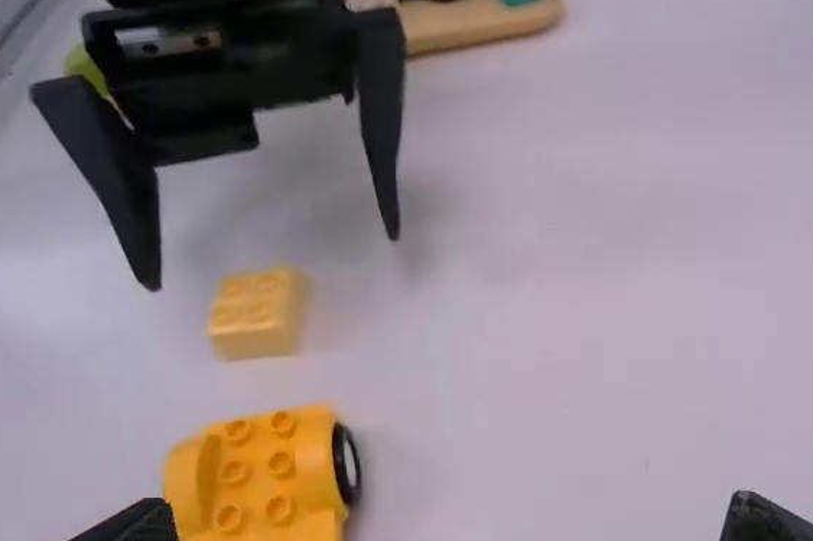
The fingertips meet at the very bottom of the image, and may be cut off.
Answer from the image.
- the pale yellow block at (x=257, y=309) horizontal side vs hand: left
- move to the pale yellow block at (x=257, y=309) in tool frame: 0.081 m left; 0.029 m down; 0.149 m forward
